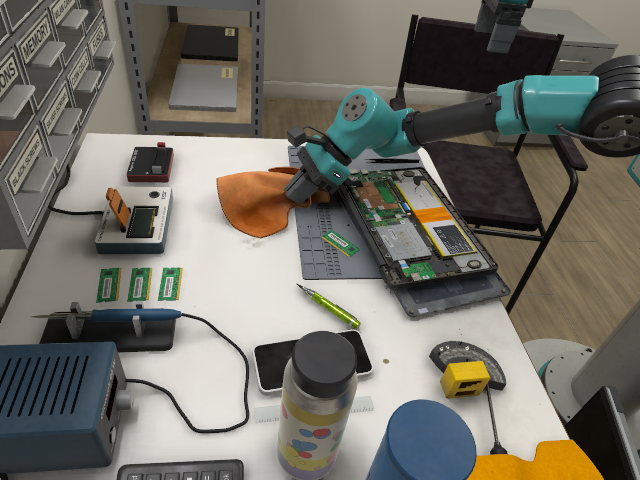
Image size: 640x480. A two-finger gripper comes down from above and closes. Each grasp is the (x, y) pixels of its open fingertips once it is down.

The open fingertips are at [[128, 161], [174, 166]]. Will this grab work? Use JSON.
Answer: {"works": true}

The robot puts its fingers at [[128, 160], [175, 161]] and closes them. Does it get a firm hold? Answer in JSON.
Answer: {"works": true}

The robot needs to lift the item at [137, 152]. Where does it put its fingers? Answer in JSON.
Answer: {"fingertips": [[127, 163], [174, 166]]}

